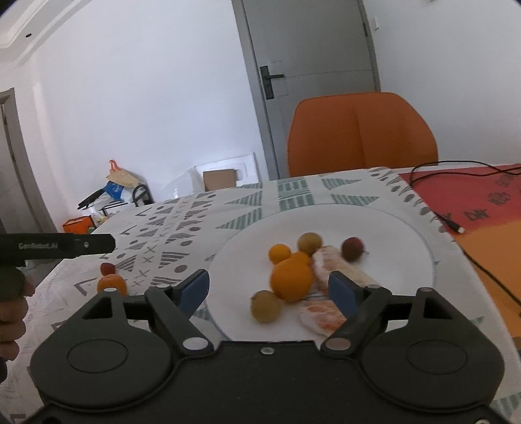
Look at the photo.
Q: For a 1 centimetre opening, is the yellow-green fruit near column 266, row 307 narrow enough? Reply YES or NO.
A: NO
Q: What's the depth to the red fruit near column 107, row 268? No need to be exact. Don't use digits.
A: twenty-nine centimetres
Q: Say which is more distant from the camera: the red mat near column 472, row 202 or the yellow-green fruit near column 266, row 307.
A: the red mat
